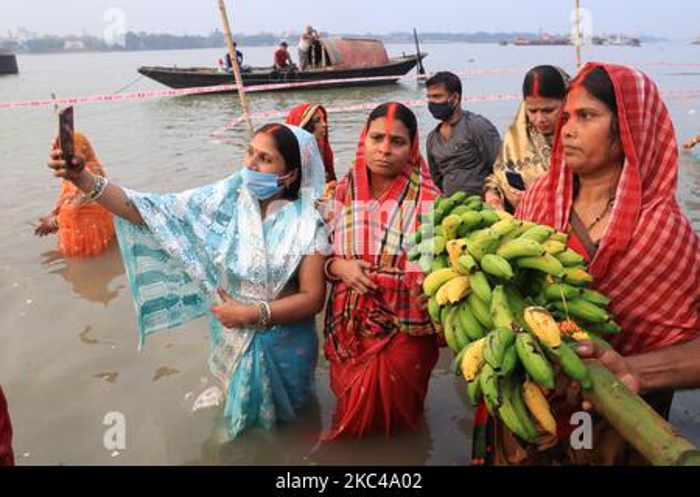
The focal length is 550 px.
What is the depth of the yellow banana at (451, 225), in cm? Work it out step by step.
Edge pixels: (451, 214), (451, 239)
Real size ≈ 8.9 cm
Apparent size = 239 - 214 = 25 px
Depth = focal length × real size / apparent size = 550 × 8.9 / 25 = 195.8 cm
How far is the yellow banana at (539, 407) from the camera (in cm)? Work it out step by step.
Edge pixels: (524, 381), (555, 434)
Real size ≈ 18.5 cm
Apparent size = √((555 - 524)² + (434 - 381)²) = 61 px
Depth = focal length × real size / apparent size = 550 × 18.5 / 61 = 166.8 cm
